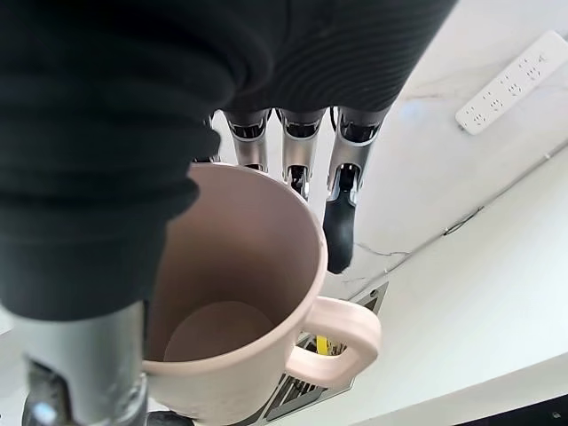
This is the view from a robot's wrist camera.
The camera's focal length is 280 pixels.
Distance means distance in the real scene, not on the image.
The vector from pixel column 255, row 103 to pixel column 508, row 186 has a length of 79.8 cm.
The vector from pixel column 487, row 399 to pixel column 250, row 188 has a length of 34.2 cm.
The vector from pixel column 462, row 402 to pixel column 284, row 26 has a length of 39.2 cm.
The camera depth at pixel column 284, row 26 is 5.2 cm.
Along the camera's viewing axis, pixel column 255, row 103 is 8.0 cm out.
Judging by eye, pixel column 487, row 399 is 28.4 cm from the camera.
